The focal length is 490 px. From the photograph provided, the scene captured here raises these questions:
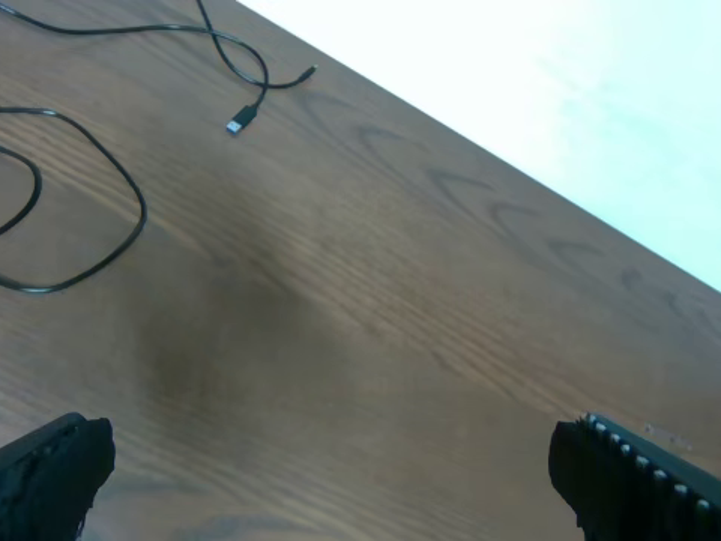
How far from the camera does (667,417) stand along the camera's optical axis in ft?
2.092

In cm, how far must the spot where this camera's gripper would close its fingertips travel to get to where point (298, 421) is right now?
33.5

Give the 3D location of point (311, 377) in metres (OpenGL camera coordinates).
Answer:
(-0.044, -0.096, -0.435)

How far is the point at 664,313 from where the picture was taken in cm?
73.4

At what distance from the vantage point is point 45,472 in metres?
0.078

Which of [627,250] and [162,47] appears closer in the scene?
[162,47]

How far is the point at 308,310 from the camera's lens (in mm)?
462

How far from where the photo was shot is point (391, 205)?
570mm

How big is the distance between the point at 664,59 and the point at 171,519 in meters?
0.666

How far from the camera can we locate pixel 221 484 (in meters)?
0.365

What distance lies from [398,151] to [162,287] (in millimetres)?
343

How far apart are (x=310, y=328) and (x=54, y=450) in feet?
1.233

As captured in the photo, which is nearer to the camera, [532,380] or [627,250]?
[532,380]

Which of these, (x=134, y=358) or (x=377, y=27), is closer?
(x=134, y=358)

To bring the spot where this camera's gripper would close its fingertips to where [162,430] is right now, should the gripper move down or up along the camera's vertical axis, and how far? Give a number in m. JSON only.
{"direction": "down", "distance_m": 0.087}

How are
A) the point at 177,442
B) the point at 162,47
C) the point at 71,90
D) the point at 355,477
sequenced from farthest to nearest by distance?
the point at 162,47 → the point at 71,90 → the point at 355,477 → the point at 177,442

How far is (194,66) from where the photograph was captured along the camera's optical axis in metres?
0.524

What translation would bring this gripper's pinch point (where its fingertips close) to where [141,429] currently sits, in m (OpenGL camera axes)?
(-0.158, -0.085, -0.260)

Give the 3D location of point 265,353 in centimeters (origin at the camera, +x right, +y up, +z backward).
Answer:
(-8.4, -7.3, -42.4)

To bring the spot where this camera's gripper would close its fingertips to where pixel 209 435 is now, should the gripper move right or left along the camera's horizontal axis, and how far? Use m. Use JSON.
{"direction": "left", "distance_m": 0.112}

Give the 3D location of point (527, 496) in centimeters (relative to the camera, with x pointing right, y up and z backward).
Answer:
(16.5, -22.3, -48.8)

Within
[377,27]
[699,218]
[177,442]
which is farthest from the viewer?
[699,218]

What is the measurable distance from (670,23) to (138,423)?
643mm

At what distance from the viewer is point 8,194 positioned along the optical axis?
1.243ft

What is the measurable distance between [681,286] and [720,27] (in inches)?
15.94

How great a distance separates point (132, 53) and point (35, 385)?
0.347 metres

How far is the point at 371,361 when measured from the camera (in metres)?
0.471
